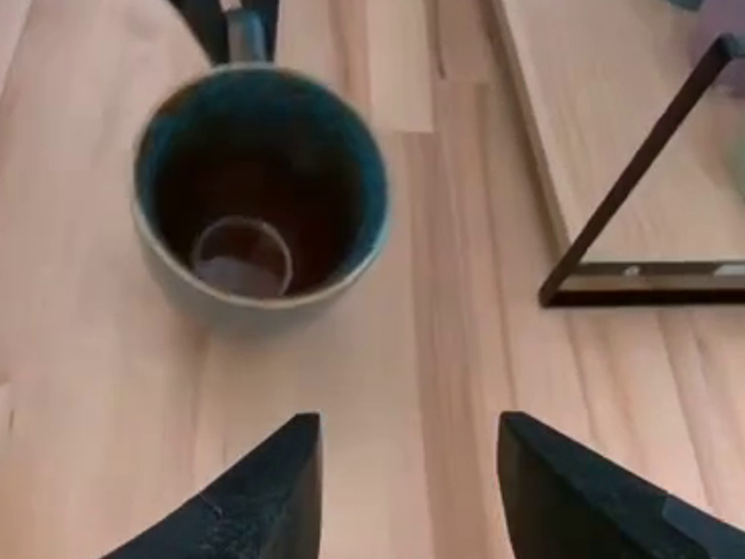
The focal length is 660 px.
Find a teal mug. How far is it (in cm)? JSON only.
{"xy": [260, 207], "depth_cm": 31.7}
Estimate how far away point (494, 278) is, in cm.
38.0
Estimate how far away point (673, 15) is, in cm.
44.5
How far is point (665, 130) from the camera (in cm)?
25.1
